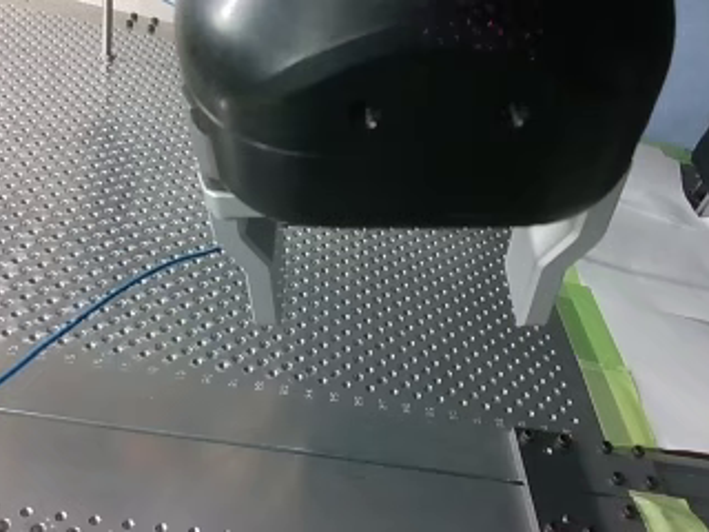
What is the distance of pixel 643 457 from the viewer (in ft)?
1.841

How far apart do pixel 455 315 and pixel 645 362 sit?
0.646ft

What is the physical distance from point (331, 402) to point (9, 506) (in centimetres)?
23.0

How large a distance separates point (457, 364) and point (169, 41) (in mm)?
651

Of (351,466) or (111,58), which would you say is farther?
(111,58)

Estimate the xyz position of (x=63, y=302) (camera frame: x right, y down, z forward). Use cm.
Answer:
(-23.2, 2.9, 53.6)

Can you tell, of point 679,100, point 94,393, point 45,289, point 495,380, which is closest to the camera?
point 94,393

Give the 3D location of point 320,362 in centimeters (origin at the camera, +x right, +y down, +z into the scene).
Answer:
(-2.9, 8.0, 55.7)

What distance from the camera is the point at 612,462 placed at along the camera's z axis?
0.550 meters

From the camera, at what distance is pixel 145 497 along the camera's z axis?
0.426 m

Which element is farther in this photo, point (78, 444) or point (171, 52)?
point (171, 52)

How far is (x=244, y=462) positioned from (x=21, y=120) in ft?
1.563

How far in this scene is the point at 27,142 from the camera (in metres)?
0.692

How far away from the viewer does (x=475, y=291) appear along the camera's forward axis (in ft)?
2.245

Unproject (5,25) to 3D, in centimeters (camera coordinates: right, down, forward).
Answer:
(-45.1, -31.0, 87.8)

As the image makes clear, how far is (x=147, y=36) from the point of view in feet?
3.124

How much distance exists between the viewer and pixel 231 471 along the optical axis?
45.6 centimetres

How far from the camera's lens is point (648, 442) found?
579 millimetres

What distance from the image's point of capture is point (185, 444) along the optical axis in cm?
46.4

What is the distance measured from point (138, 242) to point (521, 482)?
1.273 ft

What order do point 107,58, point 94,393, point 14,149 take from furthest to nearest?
point 107,58 > point 14,149 > point 94,393

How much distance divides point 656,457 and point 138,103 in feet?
2.187
